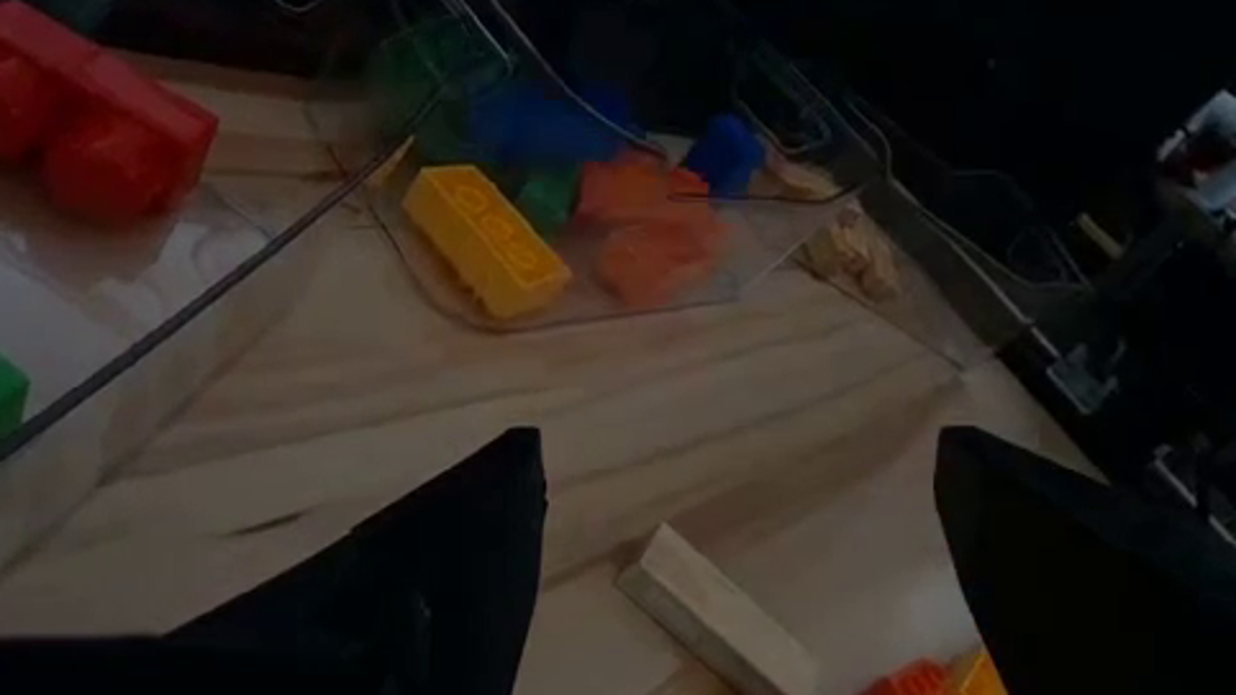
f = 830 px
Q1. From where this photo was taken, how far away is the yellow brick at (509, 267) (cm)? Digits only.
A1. 32.9

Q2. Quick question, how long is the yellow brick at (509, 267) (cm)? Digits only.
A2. 7.2

